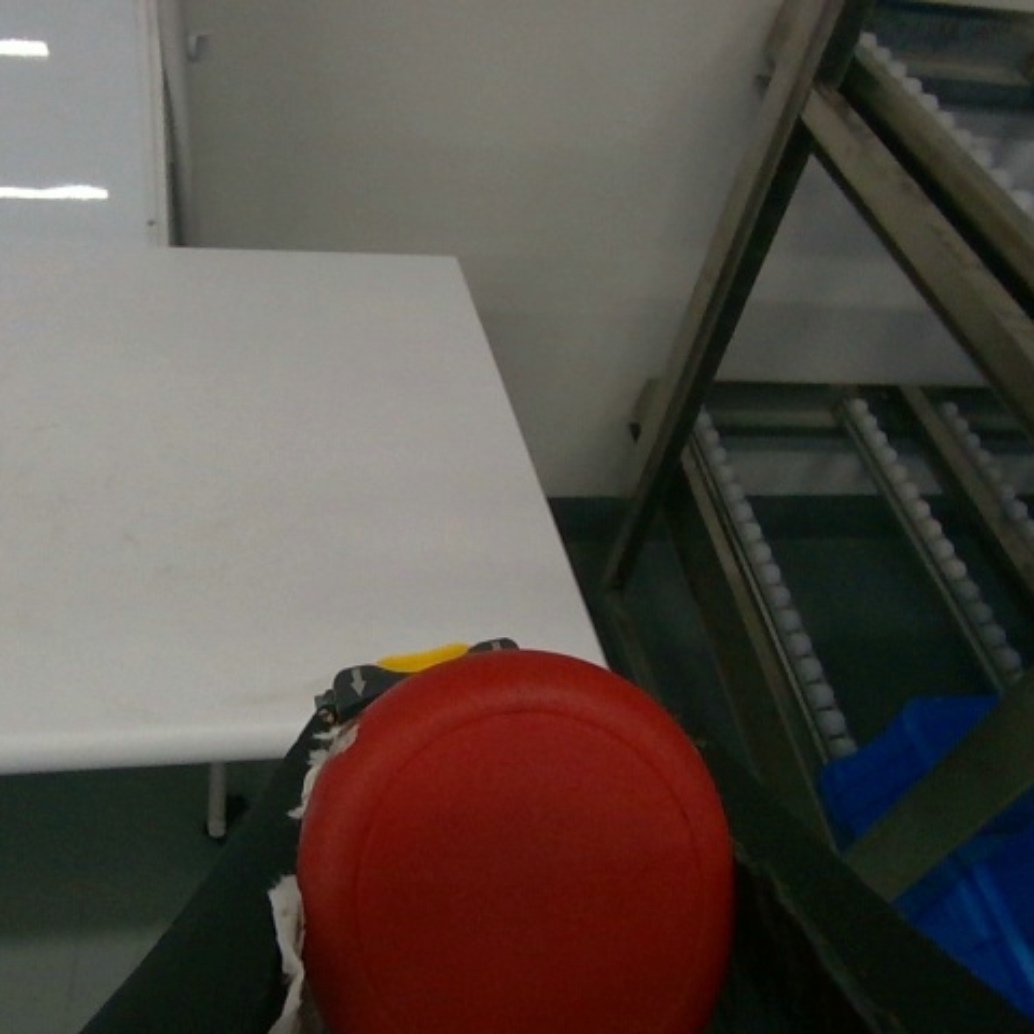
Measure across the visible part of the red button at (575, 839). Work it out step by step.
Real size ≈ 3.5 cm
Edges: (300, 839), (729, 839)
Apparent size = 729 - 300 = 429 px
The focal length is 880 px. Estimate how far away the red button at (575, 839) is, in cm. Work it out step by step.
Depth = focal length · real size / apparent size = 880 · 3.5 / 429 = 7.2 cm
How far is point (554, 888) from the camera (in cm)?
6.6
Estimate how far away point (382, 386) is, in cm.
63.3
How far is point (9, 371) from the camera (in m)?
0.595
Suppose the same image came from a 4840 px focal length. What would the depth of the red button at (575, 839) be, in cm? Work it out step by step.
Depth = focal length · real size / apparent size = 4840 · 3.5 / 429 = 39.5 cm
